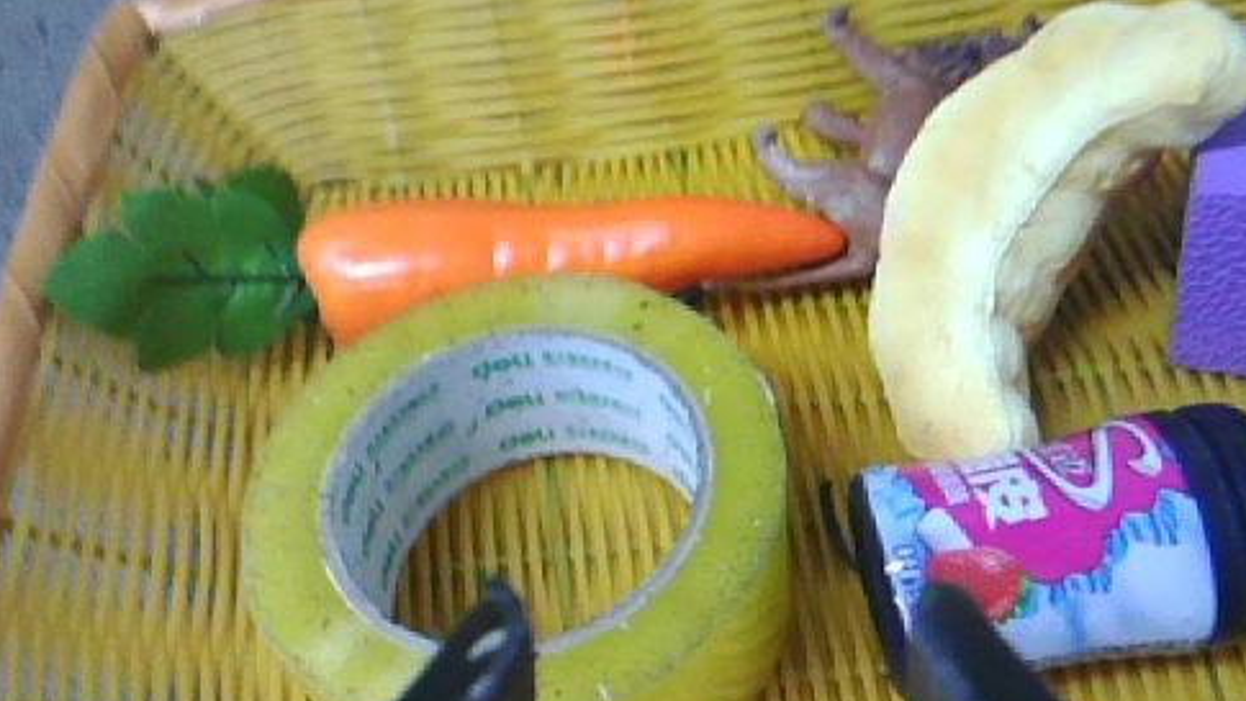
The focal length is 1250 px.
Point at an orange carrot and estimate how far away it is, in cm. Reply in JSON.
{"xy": [373, 260], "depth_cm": 32.4}
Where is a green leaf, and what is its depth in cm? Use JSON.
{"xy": [98, 276], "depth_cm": 30.3}
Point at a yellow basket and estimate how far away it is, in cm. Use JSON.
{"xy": [602, 50], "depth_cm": 37.8}
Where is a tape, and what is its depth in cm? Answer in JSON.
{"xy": [509, 371], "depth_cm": 29.2}
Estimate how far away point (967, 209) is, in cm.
29.9
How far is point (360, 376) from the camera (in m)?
0.278
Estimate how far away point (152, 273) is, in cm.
31.4
